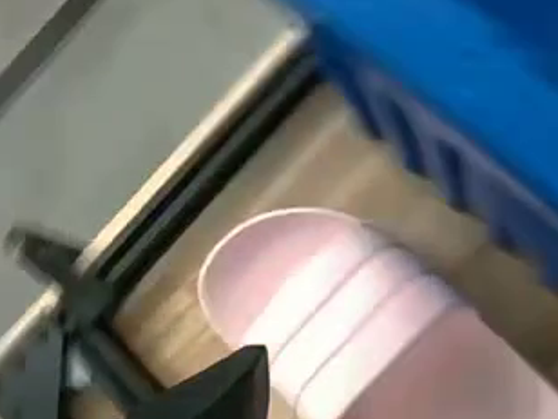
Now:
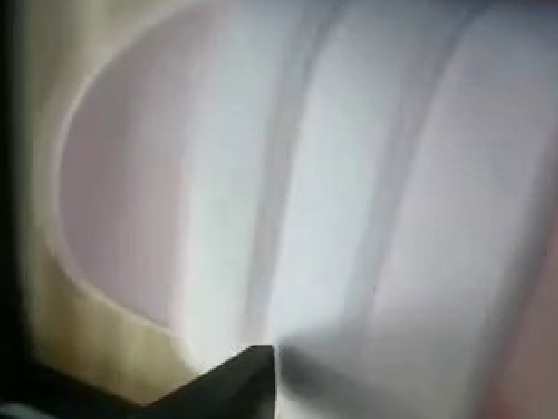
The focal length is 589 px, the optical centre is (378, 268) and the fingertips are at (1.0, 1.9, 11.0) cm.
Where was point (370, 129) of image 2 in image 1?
[366, 302]
